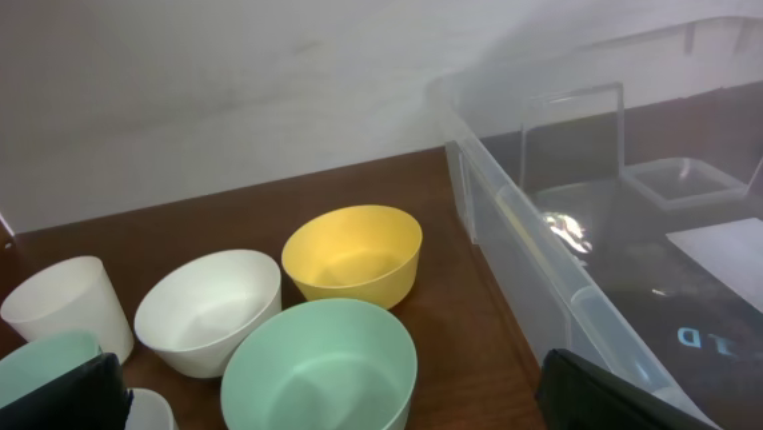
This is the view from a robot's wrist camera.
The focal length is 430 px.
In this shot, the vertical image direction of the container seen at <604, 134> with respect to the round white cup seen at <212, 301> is up.
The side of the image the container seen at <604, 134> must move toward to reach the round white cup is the left.
